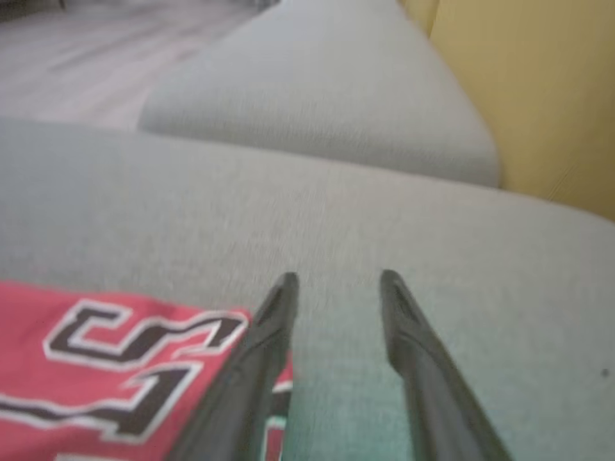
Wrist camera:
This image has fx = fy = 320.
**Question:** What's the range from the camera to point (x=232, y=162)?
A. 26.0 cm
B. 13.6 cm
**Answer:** A

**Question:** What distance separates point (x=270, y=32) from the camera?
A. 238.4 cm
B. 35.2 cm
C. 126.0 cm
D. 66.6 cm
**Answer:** D

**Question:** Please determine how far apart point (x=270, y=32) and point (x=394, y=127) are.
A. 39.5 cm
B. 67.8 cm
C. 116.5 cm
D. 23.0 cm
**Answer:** A

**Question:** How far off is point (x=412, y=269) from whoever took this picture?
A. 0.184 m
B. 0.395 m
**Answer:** A

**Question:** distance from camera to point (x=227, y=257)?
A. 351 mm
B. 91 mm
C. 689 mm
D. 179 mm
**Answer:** D

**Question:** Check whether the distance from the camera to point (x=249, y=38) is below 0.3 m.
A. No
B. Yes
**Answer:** A

